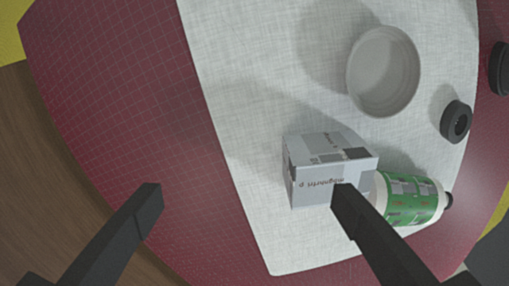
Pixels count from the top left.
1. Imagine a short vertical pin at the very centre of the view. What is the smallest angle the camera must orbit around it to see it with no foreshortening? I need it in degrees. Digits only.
62
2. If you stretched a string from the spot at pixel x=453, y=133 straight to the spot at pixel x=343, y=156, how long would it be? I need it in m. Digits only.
0.192
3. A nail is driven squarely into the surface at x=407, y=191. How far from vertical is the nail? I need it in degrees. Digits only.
55
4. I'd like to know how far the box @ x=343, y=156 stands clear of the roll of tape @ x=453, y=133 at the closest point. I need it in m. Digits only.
0.141
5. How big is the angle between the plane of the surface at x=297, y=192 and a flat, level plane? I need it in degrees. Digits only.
2
